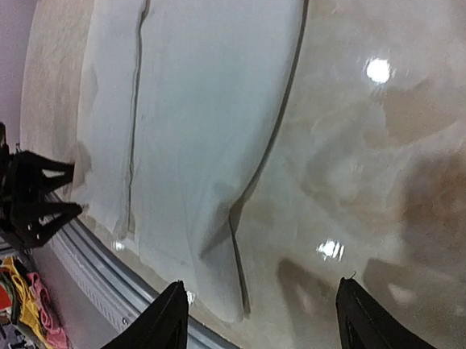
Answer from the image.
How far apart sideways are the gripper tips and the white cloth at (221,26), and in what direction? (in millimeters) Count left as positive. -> 25
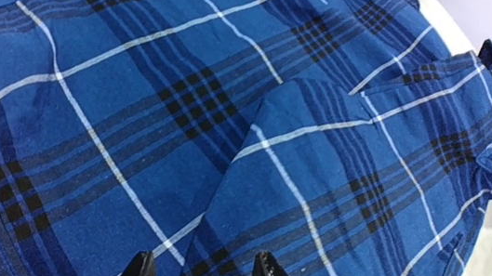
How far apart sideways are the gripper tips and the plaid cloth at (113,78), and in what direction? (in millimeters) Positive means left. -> 51
